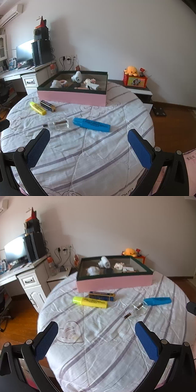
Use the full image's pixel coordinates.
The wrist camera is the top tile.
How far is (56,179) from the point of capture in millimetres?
108

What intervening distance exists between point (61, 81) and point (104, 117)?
0.963 feet

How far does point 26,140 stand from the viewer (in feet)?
0.555

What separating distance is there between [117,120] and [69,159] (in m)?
0.169

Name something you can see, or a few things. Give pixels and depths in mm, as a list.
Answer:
- blue highlighter (91, 125): 228 mm
- pink box (73, 96): 313 mm

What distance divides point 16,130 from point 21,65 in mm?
1820

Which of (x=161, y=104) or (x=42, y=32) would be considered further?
(x=161, y=104)

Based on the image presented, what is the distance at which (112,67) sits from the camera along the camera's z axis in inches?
52.83

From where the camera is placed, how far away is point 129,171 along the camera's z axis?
0.431 ft

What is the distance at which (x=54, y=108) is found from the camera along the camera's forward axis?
11.16 inches

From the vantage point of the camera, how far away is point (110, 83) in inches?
19.18

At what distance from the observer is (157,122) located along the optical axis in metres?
1.192

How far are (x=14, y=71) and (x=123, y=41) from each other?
5.962ft

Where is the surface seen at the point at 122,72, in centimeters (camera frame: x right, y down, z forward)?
(37.5, -38.7, 136.3)

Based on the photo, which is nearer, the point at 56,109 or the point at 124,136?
the point at 124,136

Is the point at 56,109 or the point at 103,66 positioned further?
the point at 103,66

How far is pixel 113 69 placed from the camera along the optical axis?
53.28 inches

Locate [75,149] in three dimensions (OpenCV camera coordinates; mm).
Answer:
(-47, 112, 175)
